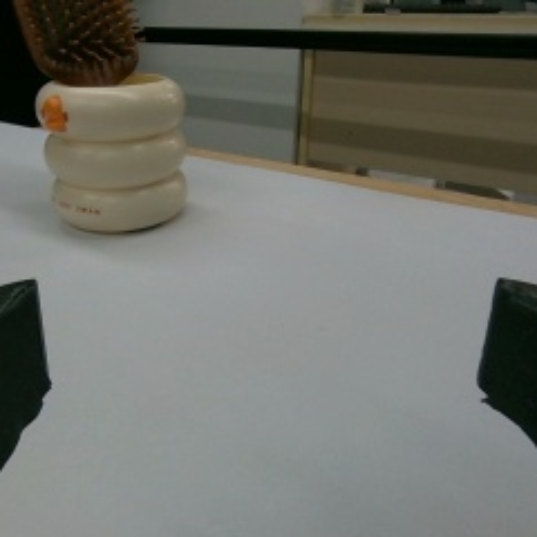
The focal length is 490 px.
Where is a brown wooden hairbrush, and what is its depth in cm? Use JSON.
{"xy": [81, 32], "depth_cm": 33.0}
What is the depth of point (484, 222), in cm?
36.5
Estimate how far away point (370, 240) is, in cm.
33.9
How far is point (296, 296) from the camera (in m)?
0.276
